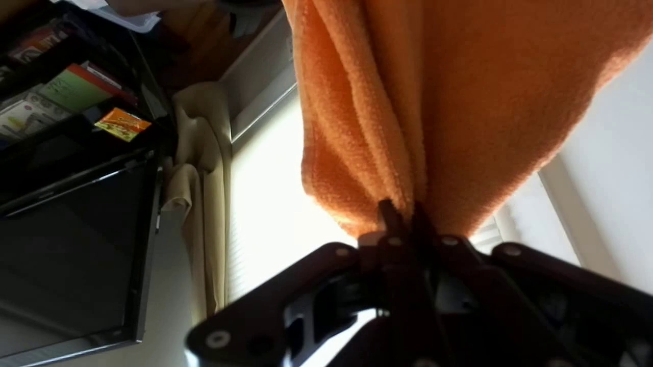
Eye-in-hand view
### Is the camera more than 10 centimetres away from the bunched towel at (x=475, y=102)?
Yes.

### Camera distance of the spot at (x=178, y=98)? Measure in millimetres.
~1450 millimetres.

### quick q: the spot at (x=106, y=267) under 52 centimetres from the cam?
No.

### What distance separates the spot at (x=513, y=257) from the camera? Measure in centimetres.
~11.7 centimetres.

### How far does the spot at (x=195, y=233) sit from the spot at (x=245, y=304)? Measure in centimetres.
~117.9 centimetres.

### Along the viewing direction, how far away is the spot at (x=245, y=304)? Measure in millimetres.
~95 millimetres.

